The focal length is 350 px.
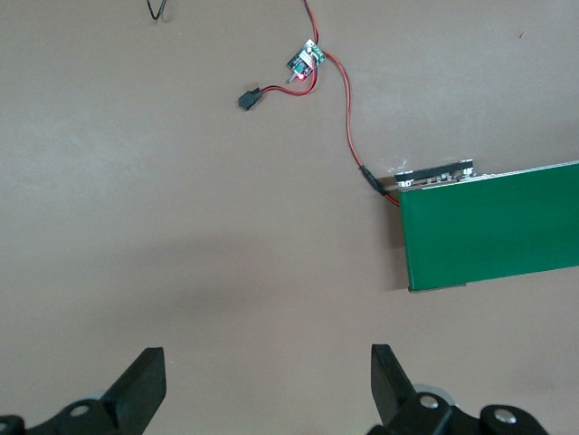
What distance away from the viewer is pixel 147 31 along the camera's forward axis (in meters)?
0.53

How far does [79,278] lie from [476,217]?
645 millimetres

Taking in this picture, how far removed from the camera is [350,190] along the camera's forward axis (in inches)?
22.14

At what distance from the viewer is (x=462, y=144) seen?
545 mm

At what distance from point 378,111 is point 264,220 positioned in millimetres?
248

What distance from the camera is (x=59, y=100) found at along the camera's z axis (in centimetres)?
55.0

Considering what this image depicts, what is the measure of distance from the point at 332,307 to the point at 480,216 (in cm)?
27.1

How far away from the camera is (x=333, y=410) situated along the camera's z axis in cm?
62.9

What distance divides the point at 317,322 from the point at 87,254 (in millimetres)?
410

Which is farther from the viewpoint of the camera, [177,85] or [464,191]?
[177,85]

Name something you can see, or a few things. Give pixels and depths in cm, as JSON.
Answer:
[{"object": "small circuit board", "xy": [306, 62], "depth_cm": 52.3}]

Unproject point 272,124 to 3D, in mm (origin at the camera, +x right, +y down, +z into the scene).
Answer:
(-31, -151, 549)

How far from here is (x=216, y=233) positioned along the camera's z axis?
22.83 inches

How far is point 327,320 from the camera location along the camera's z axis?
600mm

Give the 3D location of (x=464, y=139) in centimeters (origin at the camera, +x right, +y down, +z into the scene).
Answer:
(26.9, -12.8, 54.3)

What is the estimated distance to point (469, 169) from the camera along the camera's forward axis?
0.51 metres

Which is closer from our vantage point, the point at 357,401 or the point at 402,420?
the point at 402,420

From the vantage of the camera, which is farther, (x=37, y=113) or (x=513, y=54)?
(x=37, y=113)
